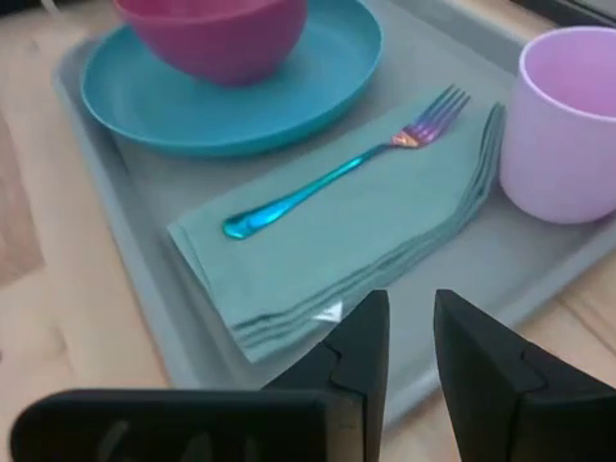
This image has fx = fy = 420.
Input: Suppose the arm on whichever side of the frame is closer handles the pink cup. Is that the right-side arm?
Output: yes
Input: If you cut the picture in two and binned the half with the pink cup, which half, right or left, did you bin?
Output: right
